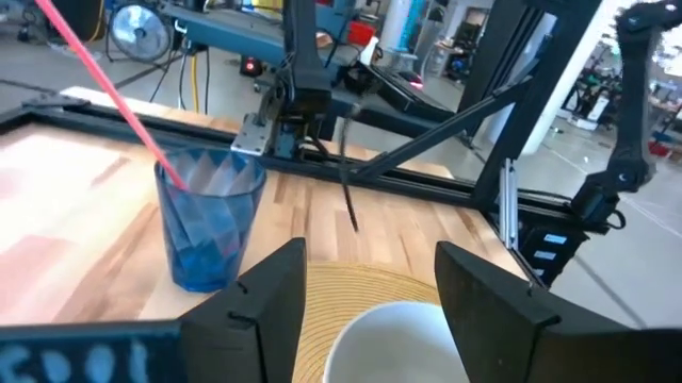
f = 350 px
Seen from the wrist camera, if a straight sideways move brings the gripper against the straw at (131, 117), which side of the straw, right or left, stays untouched?
Left
If the gripper shifted slightly right, as seen from its camera, would its distance to the cup become smaller or larger?
Larger
Should a planner that only sees the right half of the picture be able to grasp the cup?
No
For 'the gripper does not have the straw on its ___ side' to be accurate in the camera view, which word goes in the blank, left or right?
Right
